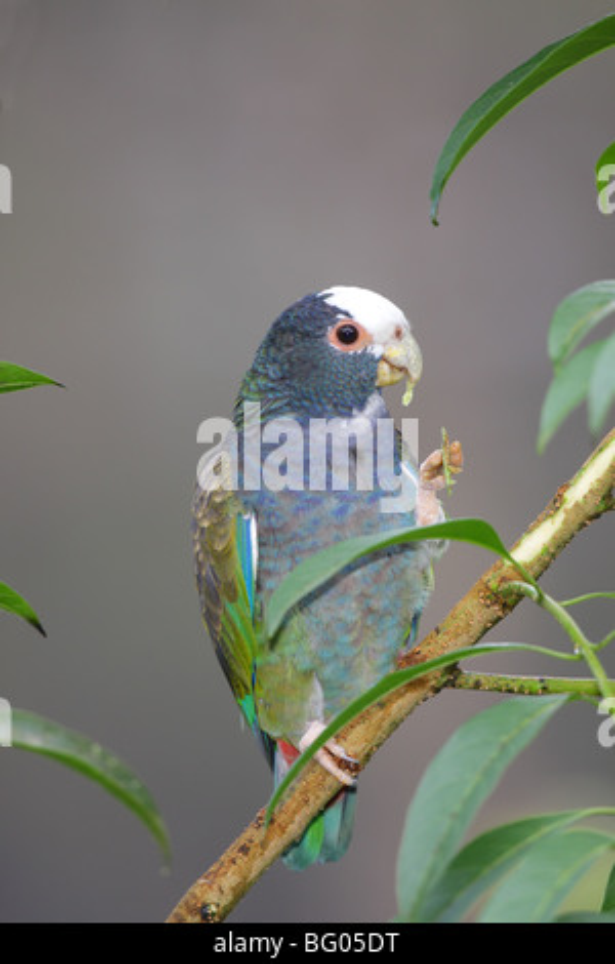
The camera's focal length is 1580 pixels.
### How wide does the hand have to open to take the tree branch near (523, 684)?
0.6 cm.

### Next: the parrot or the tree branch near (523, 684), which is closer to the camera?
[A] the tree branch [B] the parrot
[A]

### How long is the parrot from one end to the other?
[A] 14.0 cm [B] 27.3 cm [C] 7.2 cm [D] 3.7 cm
[B]

